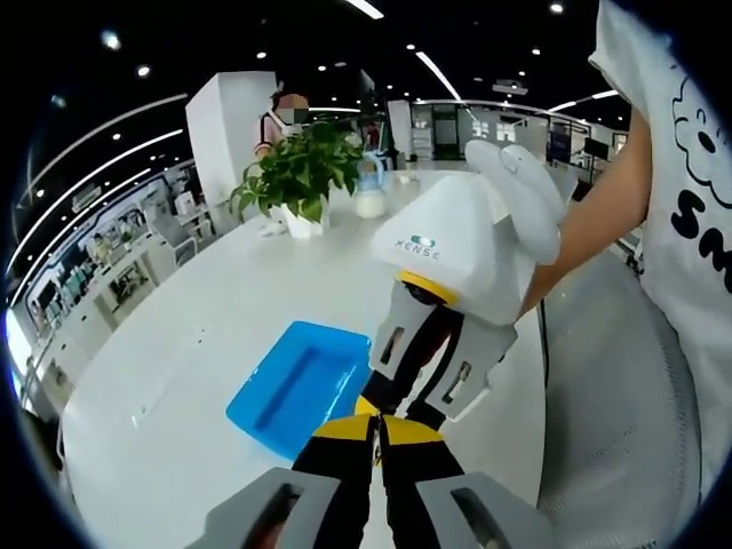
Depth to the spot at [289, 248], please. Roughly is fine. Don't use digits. Sixty-seven centimetres
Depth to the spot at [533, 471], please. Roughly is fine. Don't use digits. Seventeen centimetres
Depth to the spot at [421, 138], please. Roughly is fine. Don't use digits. Four hundred seventy-six centimetres
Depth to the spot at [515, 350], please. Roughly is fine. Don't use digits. Thirty centimetres
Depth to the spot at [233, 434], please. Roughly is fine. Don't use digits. Twenty-four centimetres
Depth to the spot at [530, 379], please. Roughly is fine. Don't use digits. Twenty-six centimetres
